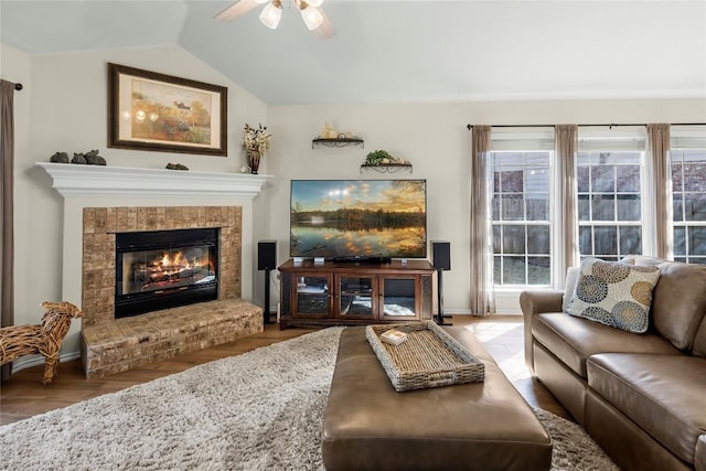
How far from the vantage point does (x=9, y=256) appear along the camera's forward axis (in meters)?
2.52

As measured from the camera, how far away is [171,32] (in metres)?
3.23

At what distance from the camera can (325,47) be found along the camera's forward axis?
133 inches

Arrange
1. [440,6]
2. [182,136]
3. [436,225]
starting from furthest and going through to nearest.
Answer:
1. [436,225]
2. [182,136]
3. [440,6]

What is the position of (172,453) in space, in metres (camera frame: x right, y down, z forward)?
(-0.90, 1.10, 1.71)

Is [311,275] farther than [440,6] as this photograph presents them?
Yes

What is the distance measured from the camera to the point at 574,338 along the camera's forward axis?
200 cm

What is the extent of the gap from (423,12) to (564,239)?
288 centimetres

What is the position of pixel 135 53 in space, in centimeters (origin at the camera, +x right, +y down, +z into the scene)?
(-206, -172, 322)

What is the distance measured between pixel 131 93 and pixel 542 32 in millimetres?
3828

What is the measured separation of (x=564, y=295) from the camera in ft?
8.32

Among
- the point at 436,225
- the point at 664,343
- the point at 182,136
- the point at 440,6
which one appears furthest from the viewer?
the point at 436,225

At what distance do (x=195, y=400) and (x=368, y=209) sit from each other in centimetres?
245

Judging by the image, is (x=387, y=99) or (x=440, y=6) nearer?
(x=440, y=6)

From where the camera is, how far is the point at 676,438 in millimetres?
1257

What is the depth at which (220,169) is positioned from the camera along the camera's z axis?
12.4 ft

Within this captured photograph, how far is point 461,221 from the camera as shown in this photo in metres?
4.14

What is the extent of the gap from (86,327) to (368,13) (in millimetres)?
3667

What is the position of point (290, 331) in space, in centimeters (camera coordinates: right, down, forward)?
(-65, 101, 357)

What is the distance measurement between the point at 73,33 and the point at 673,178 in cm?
627

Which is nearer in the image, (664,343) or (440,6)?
(664,343)

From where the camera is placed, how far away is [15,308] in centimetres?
271

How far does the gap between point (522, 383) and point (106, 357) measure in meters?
3.09
